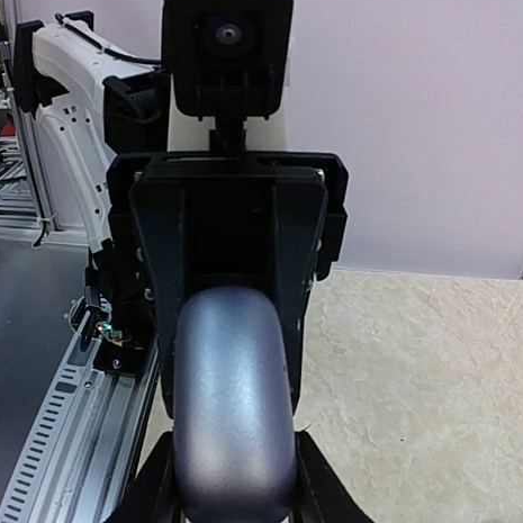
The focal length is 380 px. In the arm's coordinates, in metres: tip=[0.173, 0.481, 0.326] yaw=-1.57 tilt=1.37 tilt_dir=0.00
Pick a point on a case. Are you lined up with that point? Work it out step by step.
Case: at (232, 411)
Where the gripper would land, going straight down: (235, 449)
Error right in the image ≈ -0.001 m
Error up in the image ≈ -0.005 m, ignoring height (the point only appears above the landing spot because of the viewpoint)
Image right, in the arm's axes = (cos(yaw), sin(yaw)) = (cos(-1.57), sin(-1.57)) = (0.001, -1.000)
Image up, in the arm's axes = (-sin(yaw), cos(yaw)) = (1.000, 0.001)
Move = error right · image right + error up · image up = -0.001 · (0.001, -1.000) + (-0.005) · (1.000, 0.001) = (-0.005, 0.001) m
New position = tip + move = (0.173, 0.481) + (-0.005, 0.001) = (0.168, 0.482) m
Length of the move = √((-0.005)² + 0.001²) = 0.005 m
Lined up (within 0.02 m)? 0.005 < 0.02, so yes
